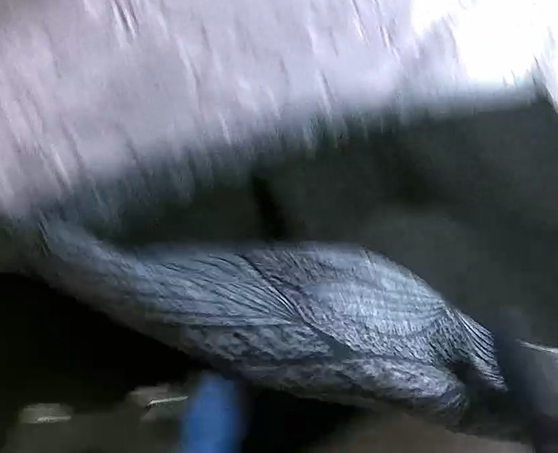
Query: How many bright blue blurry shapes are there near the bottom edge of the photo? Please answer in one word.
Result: One
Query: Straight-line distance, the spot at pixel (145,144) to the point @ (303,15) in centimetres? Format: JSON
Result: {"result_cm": 17.3}
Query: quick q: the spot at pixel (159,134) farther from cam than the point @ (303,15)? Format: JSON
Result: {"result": false}
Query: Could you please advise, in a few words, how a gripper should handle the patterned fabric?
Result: Pinch a fold gently, without tugging.
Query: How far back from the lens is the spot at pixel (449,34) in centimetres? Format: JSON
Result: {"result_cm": 35.6}
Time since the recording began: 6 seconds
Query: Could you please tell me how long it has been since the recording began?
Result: It has been 6 seconds since the recording began.
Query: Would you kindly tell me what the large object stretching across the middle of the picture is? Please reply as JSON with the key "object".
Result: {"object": "patterned cloth"}
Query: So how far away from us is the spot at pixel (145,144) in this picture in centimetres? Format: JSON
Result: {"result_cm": 26.8}
